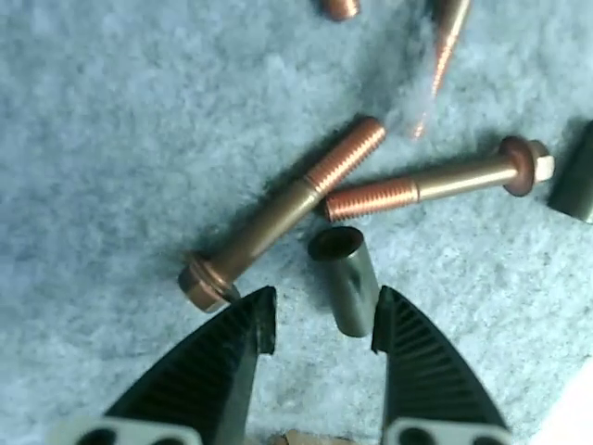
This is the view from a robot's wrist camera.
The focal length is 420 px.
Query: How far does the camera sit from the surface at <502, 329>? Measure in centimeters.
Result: 17.9 cm.
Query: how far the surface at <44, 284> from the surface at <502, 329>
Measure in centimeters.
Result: 17.0 cm.
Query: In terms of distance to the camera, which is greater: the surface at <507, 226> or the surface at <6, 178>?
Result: The surface at <507, 226>.
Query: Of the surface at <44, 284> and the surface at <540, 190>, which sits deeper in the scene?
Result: The surface at <540, 190>.
